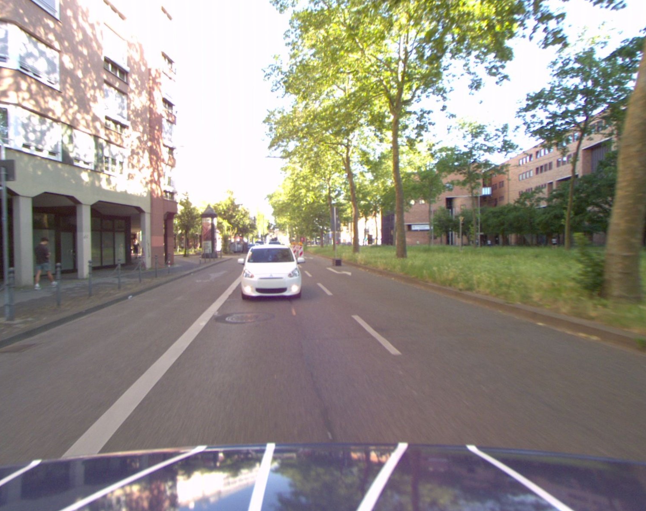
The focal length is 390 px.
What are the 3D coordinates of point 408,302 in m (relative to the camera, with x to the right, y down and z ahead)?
(2.08, 1.20, 10.41)

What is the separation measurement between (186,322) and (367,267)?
1345cm

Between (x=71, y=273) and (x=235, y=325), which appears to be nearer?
(x=235, y=325)

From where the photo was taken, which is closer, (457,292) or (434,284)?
(457,292)

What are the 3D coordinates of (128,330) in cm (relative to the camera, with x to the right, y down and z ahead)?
(-393, 150, 738)

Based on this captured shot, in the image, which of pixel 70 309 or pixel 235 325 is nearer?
pixel 235 325

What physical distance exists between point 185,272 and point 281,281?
11.8 meters

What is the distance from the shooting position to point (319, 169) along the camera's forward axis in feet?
113

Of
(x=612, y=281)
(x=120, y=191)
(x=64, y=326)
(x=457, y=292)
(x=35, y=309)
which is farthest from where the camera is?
(x=120, y=191)

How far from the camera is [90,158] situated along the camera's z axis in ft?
51.0

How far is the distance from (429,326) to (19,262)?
505 inches

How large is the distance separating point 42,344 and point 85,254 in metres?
10.1

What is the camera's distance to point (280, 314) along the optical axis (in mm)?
9067

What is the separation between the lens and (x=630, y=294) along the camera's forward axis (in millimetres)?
7779

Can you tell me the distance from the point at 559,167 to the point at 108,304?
84.9 meters

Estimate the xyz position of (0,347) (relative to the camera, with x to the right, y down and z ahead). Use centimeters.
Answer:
(-526, 150, 571)

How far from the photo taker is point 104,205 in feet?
57.5

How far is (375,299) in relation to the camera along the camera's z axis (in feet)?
36.7

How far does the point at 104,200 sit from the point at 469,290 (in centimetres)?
1502

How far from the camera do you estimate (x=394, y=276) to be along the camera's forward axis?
51.8ft

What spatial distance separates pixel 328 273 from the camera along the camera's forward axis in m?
19.3

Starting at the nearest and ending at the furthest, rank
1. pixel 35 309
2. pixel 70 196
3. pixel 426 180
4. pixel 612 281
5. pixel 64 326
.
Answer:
pixel 64 326, pixel 612 281, pixel 35 309, pixel 70 196, pixel 426 180

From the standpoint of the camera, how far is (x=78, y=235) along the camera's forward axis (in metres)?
18.3
